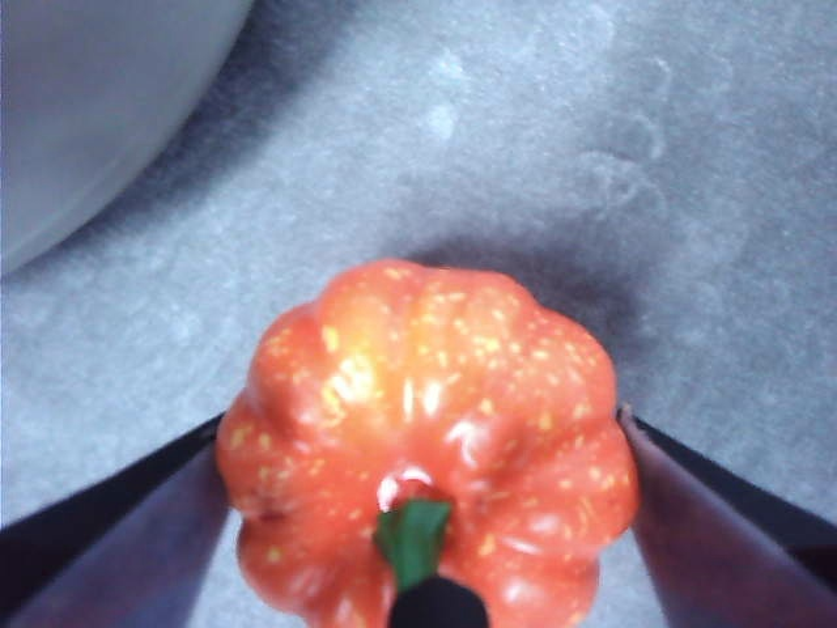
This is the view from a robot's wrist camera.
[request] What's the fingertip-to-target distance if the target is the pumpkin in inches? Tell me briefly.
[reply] Close to 1.4 inches.
